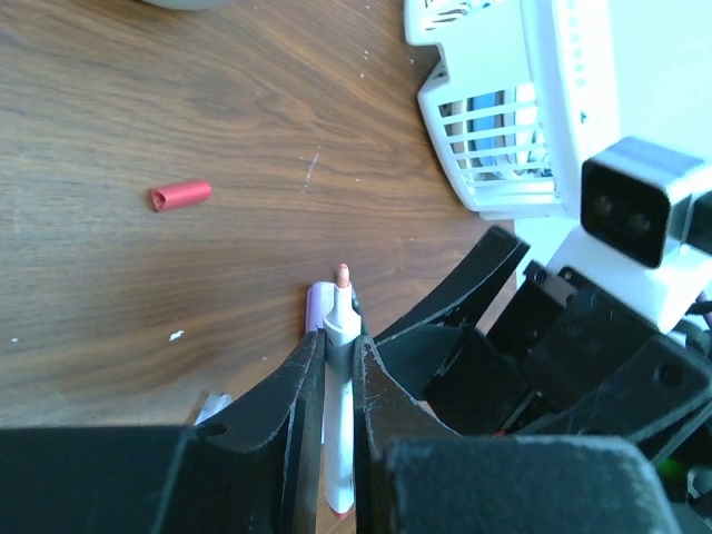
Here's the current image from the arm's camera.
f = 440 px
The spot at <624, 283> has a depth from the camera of eighteen centimetres.
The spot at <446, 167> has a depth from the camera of fifty centimetres.
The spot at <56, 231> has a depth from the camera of nineteen centimetres.
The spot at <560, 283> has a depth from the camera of twenty centimetres.
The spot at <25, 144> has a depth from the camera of eighteen centimetres.
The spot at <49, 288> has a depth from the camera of nineteen centimetres.
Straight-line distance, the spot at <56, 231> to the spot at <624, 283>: twenty-five centimetres.
